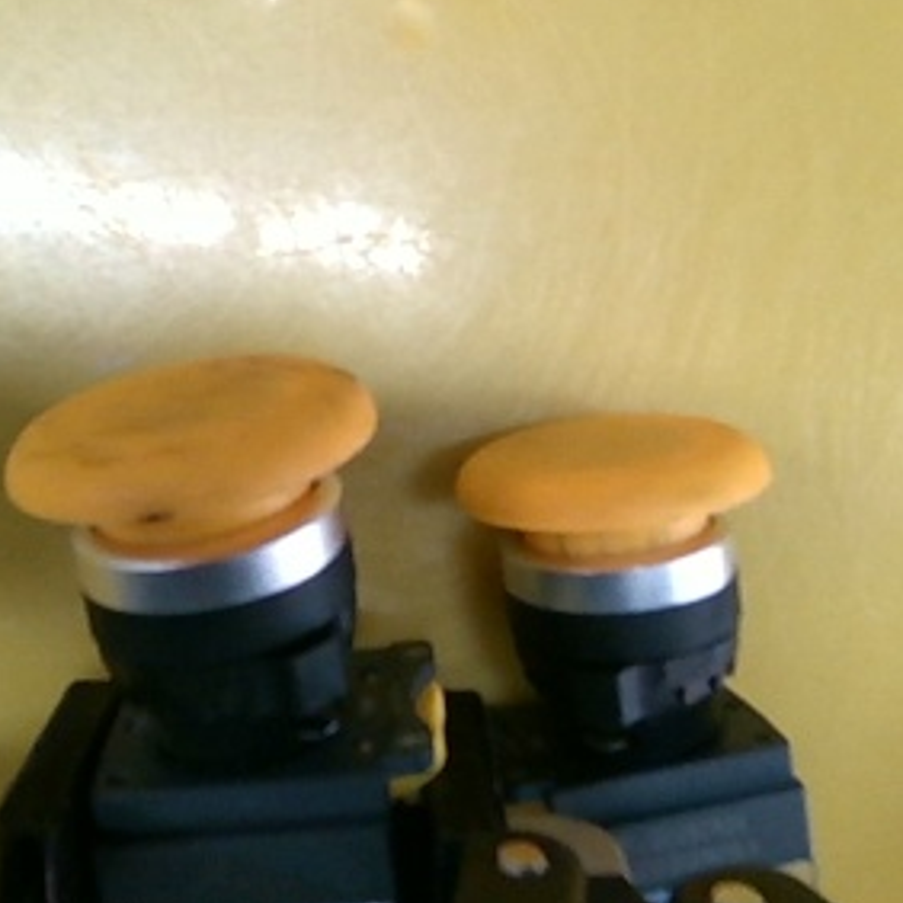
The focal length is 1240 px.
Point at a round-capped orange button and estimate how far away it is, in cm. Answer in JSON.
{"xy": [184, 459], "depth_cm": 12.7}
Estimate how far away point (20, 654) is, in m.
0.163
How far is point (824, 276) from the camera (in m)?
0.183
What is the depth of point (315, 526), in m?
0.128
